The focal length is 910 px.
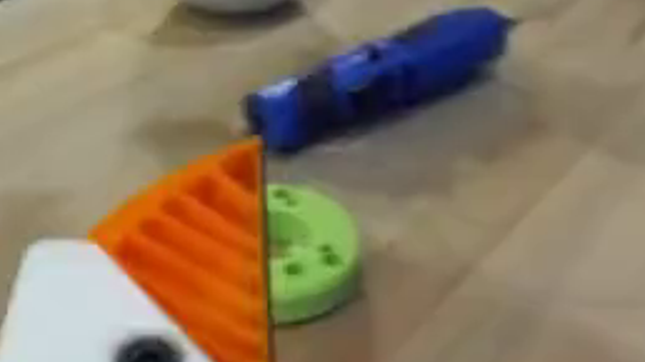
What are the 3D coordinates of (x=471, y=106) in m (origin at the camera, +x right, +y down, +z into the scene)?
(0.095, -0.049, 0.594)

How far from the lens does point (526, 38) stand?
679mm

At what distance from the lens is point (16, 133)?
21.75 inches

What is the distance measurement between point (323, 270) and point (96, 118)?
219mm

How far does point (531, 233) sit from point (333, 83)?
14.4cm

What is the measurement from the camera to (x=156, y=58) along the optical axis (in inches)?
25.14

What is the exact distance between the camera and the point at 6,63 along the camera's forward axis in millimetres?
626

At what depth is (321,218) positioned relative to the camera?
45.7 cm

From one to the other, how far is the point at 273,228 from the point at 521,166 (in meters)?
0.164

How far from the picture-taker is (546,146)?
21.96 inches

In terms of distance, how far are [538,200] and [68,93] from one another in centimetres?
30.7

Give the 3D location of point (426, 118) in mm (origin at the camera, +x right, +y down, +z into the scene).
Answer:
(65, -40, 581)

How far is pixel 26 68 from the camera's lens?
620mm

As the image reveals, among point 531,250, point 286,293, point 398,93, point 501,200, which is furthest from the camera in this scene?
point 398,93

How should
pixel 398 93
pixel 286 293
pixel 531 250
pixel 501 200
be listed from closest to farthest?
pixel 286 293 < pixel 531 250 < pixel 501 200 < pixel 398 93

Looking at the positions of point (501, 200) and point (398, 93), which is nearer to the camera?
point (501, 200)

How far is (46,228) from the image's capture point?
0.477 metres

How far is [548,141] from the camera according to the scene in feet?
1.848

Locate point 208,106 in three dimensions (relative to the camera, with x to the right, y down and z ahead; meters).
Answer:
(-0.074, -0.049, 0.584)

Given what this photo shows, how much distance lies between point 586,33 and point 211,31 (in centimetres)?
27.9

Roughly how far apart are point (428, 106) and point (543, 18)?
173 mm

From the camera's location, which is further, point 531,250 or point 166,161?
point 166,161
